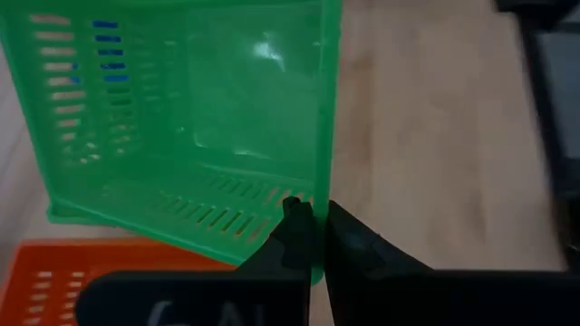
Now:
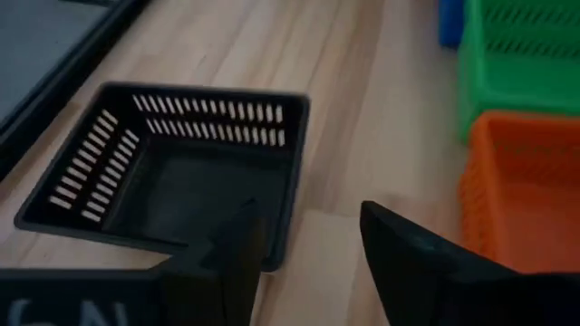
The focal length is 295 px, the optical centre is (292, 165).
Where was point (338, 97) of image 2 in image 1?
[30, 176]
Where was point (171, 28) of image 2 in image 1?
out of view
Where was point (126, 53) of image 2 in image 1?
out of view
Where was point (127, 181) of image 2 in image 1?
out of view
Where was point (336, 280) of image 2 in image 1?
out of view
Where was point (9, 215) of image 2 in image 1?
out of view
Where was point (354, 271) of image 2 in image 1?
out of view
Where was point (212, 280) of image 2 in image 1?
on the gripper
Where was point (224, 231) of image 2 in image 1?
on the gripper
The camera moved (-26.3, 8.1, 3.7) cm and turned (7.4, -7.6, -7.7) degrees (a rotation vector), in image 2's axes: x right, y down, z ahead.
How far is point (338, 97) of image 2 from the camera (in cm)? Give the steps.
In image 1: (30, 176)
Lens distortion: small
Corrected for the turn = (30, 176) rotated by (-7.4, 7.6, 7.7) degrees = (90, 182)
Parallax in x = 90 - 338 = -248 px
Pixels from centre = 90 - 292 = -202 px
Depth = (focal length × move right - pixels from centre × move ahead) / parallax = (295 × (-26.3) - (-202) × 3.7) / (-248) = (-7758.5 - (-747.4)) / (-248) = -7011.1 / (-248) = 28.3 cm
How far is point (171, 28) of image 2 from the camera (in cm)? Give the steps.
In image 1: out of view, so can't triangulate
Estimated depth ≈ 36.5 cm
